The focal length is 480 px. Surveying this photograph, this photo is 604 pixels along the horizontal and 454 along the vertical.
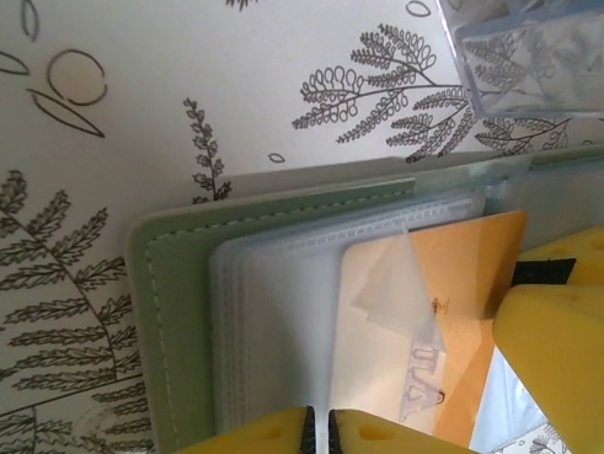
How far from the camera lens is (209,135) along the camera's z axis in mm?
79

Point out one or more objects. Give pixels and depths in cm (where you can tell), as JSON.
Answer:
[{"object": "clear sleeve", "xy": [286, 327]}, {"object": "open card holder", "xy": [175, 327], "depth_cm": 8.6}]

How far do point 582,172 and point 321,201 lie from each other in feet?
0.284

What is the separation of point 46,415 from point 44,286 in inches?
0.94

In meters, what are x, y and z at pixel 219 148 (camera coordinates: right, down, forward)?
(-0.014, -0.013, 0.081)

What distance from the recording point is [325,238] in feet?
0.296

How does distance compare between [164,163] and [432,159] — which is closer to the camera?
[164,163]

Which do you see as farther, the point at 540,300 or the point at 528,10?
the point at 540,300

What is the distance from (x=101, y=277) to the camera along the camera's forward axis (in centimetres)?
7.7

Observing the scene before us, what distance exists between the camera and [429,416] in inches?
4.76

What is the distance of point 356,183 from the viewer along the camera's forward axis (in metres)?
0.097

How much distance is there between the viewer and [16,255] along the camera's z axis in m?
0.070

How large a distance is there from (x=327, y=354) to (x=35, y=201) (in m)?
0.061

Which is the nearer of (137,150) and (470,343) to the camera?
(137,150)

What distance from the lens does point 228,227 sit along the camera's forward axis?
0.278 feet

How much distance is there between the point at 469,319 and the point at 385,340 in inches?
0.97

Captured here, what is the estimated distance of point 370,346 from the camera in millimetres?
104

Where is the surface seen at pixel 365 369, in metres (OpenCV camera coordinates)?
(0.014, 0.032, 0.105)
